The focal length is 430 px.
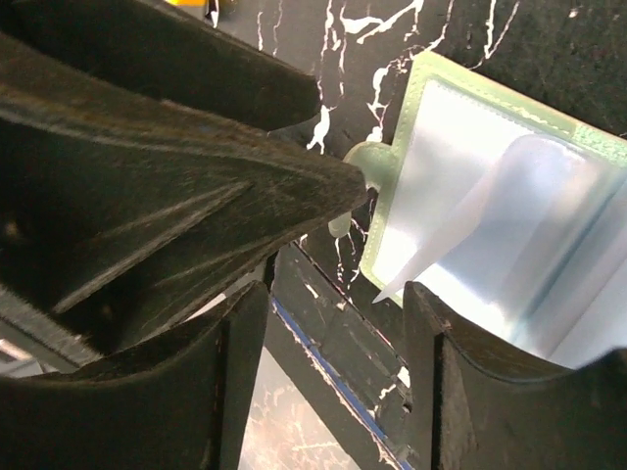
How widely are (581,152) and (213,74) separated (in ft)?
0.36

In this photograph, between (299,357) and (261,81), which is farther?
(299,357)

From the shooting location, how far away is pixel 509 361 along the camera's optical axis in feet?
0.24

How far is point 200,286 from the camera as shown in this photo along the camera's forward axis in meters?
0.12

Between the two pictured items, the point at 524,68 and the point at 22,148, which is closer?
the point at 22,148

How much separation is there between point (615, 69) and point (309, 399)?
0.28 m

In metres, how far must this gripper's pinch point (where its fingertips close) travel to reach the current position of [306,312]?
0.14

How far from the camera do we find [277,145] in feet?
0.34

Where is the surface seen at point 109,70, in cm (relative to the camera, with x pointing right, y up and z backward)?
(-5.7, 4.6, -12.5)

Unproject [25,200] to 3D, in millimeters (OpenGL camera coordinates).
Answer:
(-55, 7, -87)

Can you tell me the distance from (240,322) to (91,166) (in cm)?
5.4

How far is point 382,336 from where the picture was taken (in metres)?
0.22

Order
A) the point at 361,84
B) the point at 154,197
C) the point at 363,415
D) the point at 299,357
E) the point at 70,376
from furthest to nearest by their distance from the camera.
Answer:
1. the point at 299,357
2. the point at 363,415
3. the point at 361,84
4. the point at 154,197
5. the point at 70,376

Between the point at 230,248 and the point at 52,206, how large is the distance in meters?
0.04

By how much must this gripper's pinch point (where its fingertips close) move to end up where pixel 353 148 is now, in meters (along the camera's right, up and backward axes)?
(0.011, 0.058, -0.039)

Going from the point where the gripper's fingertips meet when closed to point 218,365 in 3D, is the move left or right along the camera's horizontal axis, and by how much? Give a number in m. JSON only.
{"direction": "left", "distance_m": 0.028}

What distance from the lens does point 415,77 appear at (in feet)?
0.49

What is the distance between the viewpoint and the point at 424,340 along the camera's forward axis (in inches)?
4.20

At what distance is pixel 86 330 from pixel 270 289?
0.701 ft

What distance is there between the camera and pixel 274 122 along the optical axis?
0.496 feet

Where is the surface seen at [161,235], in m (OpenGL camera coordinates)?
(-0.034, 0.000, -0.098)

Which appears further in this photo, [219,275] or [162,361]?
[219,275]

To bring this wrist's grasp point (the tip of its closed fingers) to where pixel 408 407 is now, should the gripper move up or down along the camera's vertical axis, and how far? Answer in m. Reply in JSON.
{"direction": "down", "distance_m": 0.072}

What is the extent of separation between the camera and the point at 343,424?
0.29 meters

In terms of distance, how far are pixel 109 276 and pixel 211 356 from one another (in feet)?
0.09

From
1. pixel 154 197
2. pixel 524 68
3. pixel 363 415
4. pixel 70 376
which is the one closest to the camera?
pixel 70 376

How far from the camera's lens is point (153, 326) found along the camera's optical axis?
111 mm
